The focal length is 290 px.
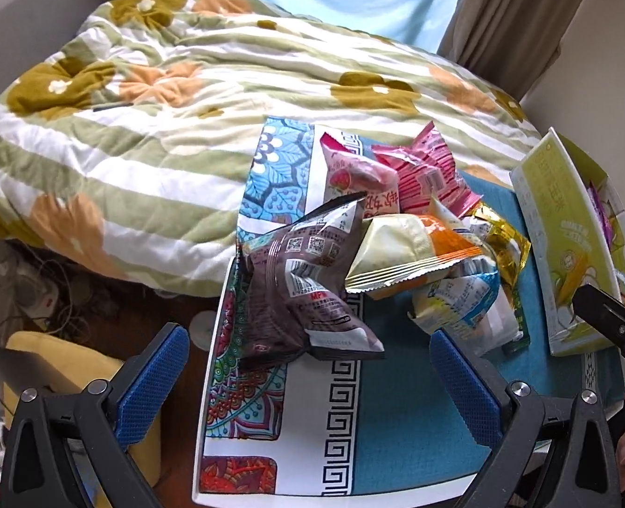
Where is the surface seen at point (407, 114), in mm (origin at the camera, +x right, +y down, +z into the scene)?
(251, -366, 661)

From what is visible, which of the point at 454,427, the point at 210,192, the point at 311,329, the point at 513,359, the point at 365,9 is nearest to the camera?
the point at 311,329

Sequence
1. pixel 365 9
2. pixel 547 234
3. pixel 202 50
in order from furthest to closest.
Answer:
pixel 365 9 > pixel 202 50 > pixel 547 234

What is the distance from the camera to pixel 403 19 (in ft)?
3.142

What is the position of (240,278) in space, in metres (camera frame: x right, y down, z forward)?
(-0.054, 0.019, 0.210)

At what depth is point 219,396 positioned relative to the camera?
192mm

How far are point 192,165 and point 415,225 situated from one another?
484mm

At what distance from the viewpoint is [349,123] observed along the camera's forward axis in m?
0.624

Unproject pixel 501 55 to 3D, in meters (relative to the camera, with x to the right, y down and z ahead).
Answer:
(0.947, -0.975, 0.930)

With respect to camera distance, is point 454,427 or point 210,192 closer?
point 454,427

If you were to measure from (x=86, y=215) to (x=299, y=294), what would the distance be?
0.533m

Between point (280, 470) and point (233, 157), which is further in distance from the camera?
point (233, 157)

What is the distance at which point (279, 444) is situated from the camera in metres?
0.193

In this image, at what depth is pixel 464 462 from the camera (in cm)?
20.1

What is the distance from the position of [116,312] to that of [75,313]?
16.8 cm

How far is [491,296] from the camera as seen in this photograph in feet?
0.662

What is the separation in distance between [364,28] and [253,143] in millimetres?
1017

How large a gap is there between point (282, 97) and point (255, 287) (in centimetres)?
60.9

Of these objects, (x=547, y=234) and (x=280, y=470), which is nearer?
(x=280, y=470)

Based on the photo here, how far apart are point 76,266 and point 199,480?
857 mm

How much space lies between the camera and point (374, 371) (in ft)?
0.774

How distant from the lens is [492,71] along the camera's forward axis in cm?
103.0

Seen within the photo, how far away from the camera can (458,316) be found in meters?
0.197
